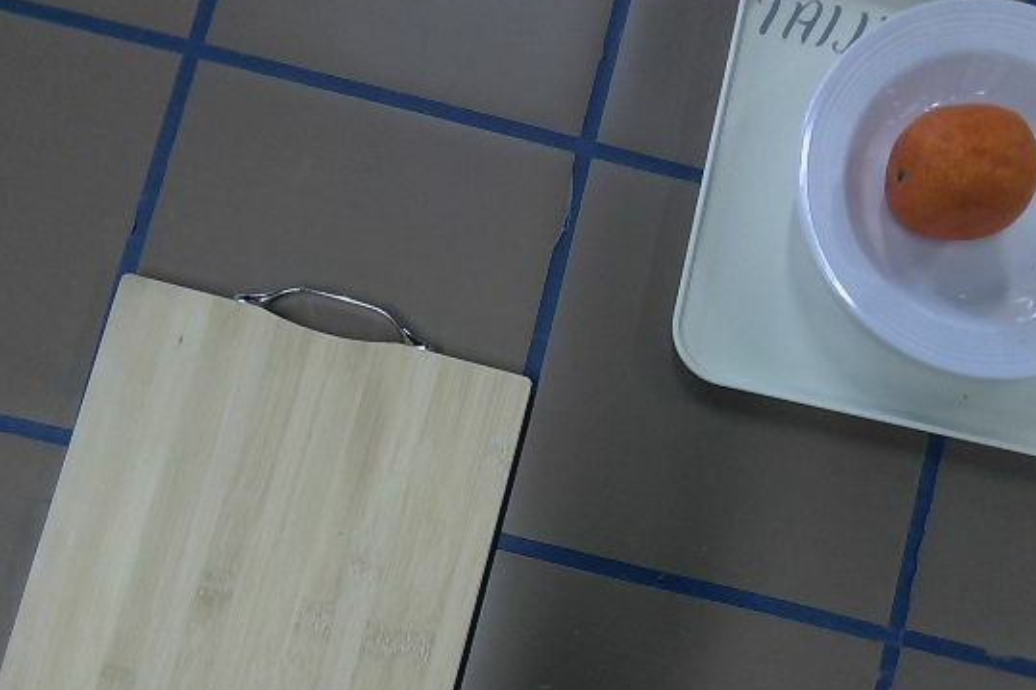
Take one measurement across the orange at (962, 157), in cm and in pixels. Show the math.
Real span ≈ 7.3 cm
Opposite edges: (962, 104), (962, 239)
Span in pixels = 239 - 104 = 135 px
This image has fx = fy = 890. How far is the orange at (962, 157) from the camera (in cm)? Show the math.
Distance = focal length * real span / span in pixels = 890 * 7.3 / 135 = 48.1 cm
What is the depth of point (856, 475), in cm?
52.3
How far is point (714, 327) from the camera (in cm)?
52.4
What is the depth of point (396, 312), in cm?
52.1
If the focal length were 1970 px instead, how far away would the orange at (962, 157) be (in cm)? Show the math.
Distance = focal length * real span / span in pixels = 1970 * 7.3 / 135 = 106.5 cm
